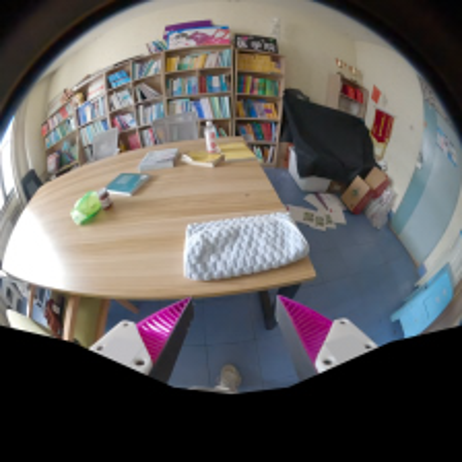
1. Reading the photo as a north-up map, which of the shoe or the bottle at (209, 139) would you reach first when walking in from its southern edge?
the shoe
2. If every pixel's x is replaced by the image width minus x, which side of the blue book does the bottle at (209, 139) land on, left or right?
left
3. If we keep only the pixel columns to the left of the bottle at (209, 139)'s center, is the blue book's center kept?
yes
